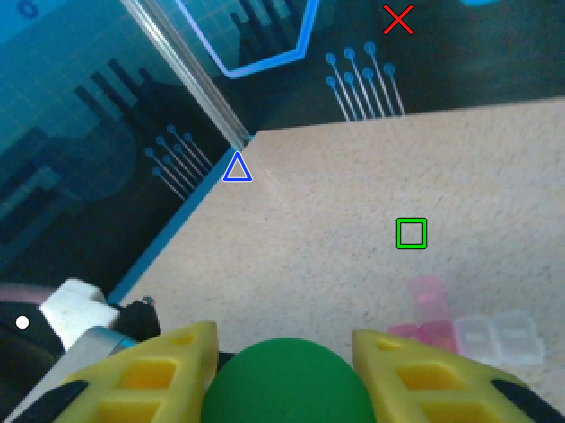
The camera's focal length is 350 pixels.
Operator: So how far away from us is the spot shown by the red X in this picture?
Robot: around 46.5 cm
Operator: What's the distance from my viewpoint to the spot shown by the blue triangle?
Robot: around 76.2 cm
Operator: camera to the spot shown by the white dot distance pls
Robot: around 59.2 cm
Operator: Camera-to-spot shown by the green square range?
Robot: around 41.0 cm
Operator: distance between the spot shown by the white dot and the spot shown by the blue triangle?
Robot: around 49.0 cm
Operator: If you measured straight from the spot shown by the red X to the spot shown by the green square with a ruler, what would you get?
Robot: around 29.4 cm
